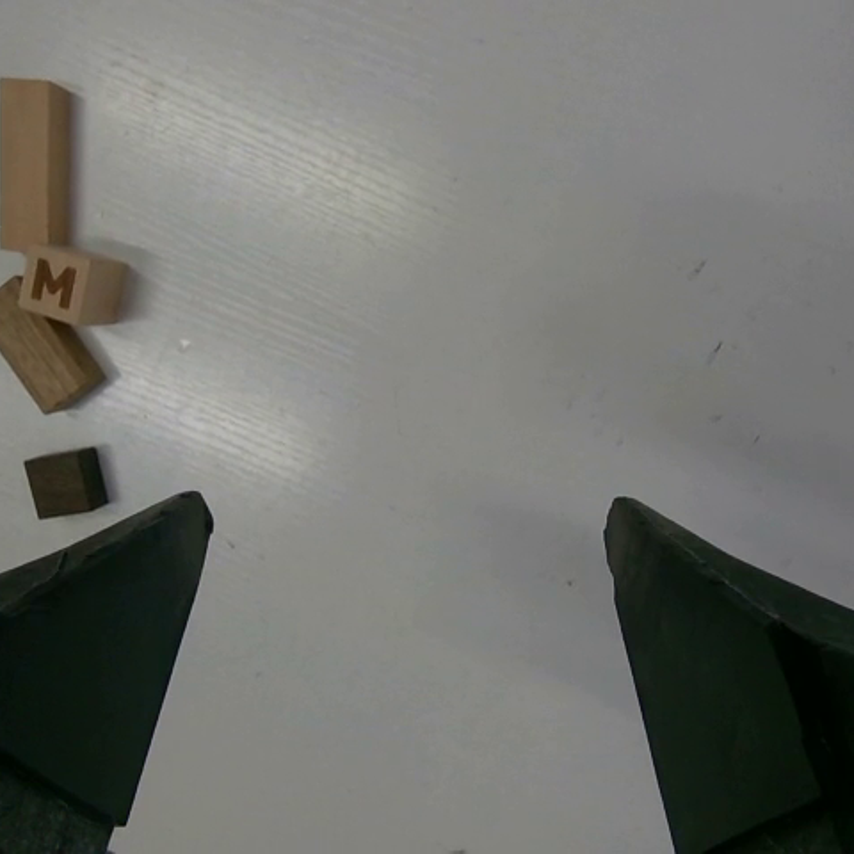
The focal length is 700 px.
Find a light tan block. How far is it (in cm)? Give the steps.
Location: (72, 285)
Edges: (66, 323), (78, 251)
Apparent size = √((78 - 66)² + (323 - 251)²) = 73 px
True size ≈ 3.2 cm
Depth = focal length · true size / apparent size = 700 · 3.2 / 73 = 30.7 cm
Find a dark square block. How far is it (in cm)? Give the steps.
Location: (68, 484)
Edges: (31, 490), (101, 476)
Apparent size = √((101 - 31)² + (490 - 476)²) = 71 px
True size ≈ 3.3 cm
Depth = focal length · true size / apparent size = 700 · 3.3 / 71 = 32.5 cm
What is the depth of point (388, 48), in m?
0.30
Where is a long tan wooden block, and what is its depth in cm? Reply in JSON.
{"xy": [45, 351], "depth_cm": 32.3}
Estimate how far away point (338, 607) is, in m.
0.34
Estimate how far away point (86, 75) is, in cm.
31.6
